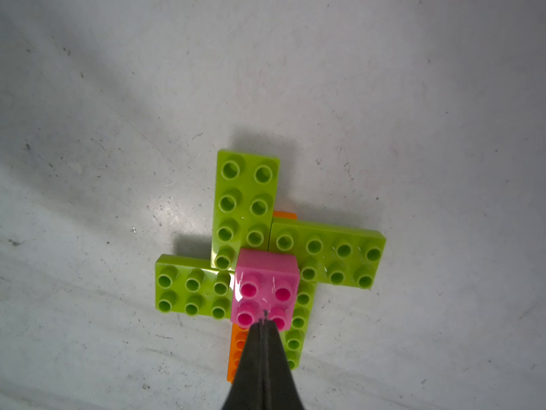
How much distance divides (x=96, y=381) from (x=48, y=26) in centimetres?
23.0

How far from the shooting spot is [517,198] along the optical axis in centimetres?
14.6

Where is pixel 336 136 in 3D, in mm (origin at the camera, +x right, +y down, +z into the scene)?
(36, -36, 132)

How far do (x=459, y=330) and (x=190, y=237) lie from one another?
20.4 centimetres

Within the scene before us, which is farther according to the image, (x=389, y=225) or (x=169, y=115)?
(x=389, y=225)

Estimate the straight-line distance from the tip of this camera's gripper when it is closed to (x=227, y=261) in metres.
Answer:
0.044

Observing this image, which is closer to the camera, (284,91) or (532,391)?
(284,91)

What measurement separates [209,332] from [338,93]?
0.565ft

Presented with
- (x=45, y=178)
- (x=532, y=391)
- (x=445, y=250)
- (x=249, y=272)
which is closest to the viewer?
(x=249, y=272)

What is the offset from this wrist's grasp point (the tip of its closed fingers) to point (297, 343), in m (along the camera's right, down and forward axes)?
(0.018, 0.031, 0.051)

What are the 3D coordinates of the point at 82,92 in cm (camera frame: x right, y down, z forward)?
(-10.4, -5.7, 12.1)

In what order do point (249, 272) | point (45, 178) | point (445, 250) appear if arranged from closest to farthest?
point (249, 272), point (45, 178), point (445, 250)

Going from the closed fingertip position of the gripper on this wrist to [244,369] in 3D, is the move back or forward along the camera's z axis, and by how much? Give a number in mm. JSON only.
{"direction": "back", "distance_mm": 27}

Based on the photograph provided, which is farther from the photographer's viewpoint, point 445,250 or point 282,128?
point 445,250

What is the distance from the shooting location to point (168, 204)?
0.140 meters

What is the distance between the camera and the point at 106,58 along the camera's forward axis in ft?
0.385

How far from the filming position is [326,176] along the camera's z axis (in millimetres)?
138

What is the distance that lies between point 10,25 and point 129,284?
0.147 meters

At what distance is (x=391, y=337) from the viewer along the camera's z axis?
17.4cm

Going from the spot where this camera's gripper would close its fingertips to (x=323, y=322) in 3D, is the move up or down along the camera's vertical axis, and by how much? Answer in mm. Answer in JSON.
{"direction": "down", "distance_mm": 29}

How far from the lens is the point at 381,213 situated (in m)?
0.146

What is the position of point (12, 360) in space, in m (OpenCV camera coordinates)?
(-0.206, 0.114, 0.174)

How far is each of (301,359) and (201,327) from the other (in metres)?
0.081

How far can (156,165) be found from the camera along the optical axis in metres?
0.134

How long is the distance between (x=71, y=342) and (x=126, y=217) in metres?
0.112

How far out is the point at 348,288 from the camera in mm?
161

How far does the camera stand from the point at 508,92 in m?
0.128
